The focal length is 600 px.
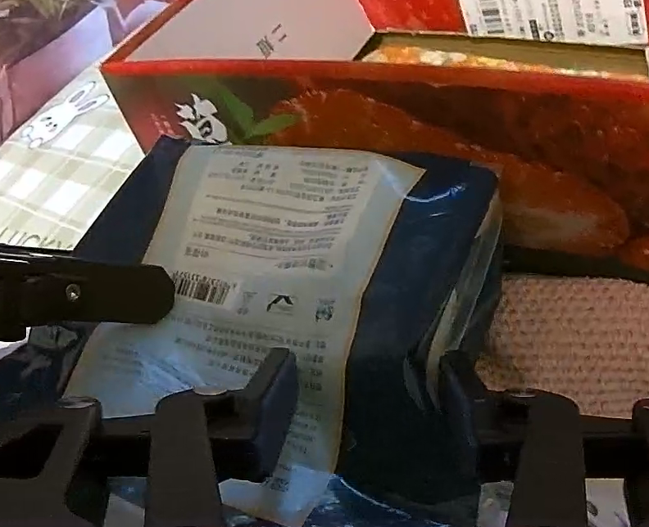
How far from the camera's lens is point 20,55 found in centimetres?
56.5

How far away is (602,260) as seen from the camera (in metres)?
0.219

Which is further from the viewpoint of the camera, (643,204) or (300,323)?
(643,204)

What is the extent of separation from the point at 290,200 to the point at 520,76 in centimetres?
8.2

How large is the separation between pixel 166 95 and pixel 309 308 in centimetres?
15.9

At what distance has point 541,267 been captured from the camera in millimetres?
236

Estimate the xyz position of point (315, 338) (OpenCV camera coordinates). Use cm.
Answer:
(-0.2, 1.8, 14.9)

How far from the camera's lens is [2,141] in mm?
584

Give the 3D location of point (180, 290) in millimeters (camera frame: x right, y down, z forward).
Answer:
(-41, 8, 170)

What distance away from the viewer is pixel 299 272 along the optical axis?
158 millimetres

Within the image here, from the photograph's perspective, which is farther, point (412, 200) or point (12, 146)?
point (12, 146)

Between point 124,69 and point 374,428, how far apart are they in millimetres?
212

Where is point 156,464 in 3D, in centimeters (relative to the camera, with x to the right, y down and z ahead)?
(-2.1, 2.6, 7.3)

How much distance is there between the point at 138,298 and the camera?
6.38 inches

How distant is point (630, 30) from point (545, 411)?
35.4cm

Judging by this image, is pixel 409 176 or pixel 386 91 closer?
pixel 409 176

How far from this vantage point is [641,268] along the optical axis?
0.694 feet

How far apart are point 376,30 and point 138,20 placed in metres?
0.366

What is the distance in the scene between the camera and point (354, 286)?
0.495 ft

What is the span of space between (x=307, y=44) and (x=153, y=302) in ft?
0.911

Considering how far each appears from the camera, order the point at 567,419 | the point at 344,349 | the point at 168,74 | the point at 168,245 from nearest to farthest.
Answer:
the point at 567,419
the point at 344,349
the point at 168,245
the point at 168,74

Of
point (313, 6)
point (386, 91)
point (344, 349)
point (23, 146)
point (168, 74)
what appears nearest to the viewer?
point (344, 349)

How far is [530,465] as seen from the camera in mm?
71
